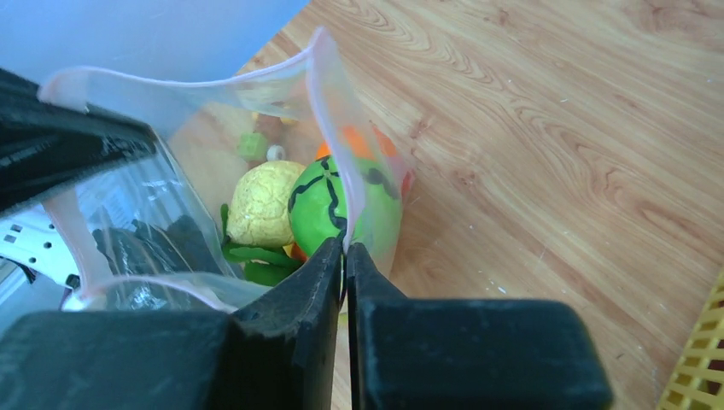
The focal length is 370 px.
Operator: If this photo were cut into a left photo and a right photo, which one, right or left, would the yellow basket at (695, 388) mostly fit into?
Robot: Right
Operator: Starting from the centre of the picture, which direction leads toward the yellow basket at (695, 388), left or right?
Robot: Right
